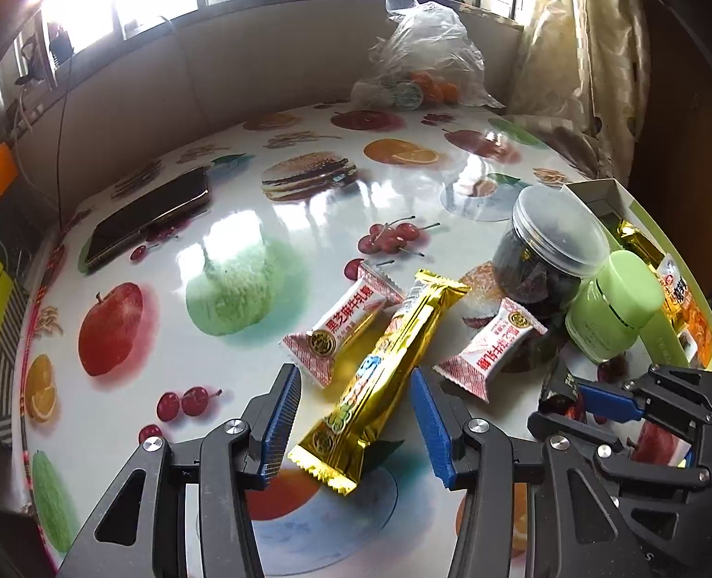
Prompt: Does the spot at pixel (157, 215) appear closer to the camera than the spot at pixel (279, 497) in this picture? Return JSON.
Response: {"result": false}

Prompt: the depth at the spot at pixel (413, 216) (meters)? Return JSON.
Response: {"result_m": 0.220}

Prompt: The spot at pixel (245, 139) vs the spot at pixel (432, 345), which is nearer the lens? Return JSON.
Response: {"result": "spot at pixel (432, 345)"}

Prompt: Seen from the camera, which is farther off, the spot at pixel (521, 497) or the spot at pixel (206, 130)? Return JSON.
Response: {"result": "spot at pixel (206, 130)"}

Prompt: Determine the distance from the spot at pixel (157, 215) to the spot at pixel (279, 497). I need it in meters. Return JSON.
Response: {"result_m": 0.263}

